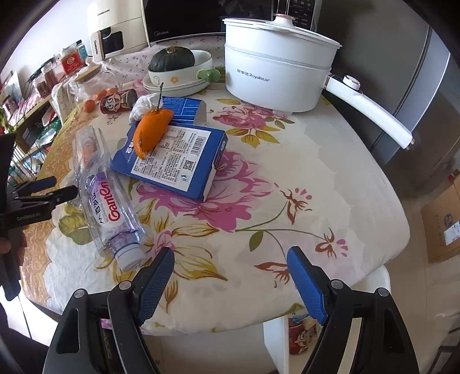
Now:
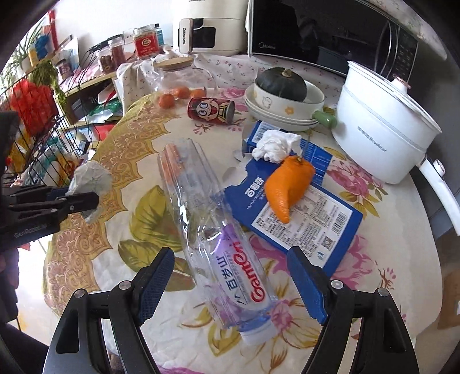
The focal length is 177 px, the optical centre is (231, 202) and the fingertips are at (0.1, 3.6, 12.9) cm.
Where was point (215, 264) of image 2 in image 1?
[91, 200]
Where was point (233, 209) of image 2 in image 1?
[115, 165]
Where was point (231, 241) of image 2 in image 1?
[100, 181]
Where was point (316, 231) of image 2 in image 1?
[176, 158]
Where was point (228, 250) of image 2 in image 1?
[97, 187]
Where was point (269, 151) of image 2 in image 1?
[135, 110]
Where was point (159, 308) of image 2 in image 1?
[82, 259]
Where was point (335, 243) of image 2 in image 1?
[195, 163]
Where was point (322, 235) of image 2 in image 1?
[183, 160]
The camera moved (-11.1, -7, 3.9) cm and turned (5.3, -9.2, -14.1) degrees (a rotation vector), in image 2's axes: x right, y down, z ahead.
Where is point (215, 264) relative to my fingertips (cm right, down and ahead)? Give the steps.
In image 1: (91, 200)
Lens distortion: too large to triangulate
Depth by eye: about 13.2 cm
Right of the camera: about -1.2 cm
Down from the camera: about 4.8 cm
Offset = (right, down, depth) - fingertips = (-1.2, 4.8, 13.2) - (0.1, 3.6, 12.9) = (-1.3, 1.2, 0.3) cm
Between the fingers? maybe
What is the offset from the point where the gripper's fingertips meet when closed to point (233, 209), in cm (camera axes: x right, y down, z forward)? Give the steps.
In image 1: (115, 165)
Lens distortion: too large to triangulate
Depth by eye: about 20.3 cm
Right of the camera = (x - centre x) * depth / focal length = (233 - 231) * 20.3 / 177 = 0.2 cm
Down from the camera = (y - centre y) * depth / focal length = (209 - 202) * 20.3 / 177 = 0.8 cm
Offset = (right, down, depth) - fingertips = (0.2, 0.8, 20.3) - (0.1, 3.6, 12.9) = (0.1, -2.8, 7.4) cm
Between the fingers? no
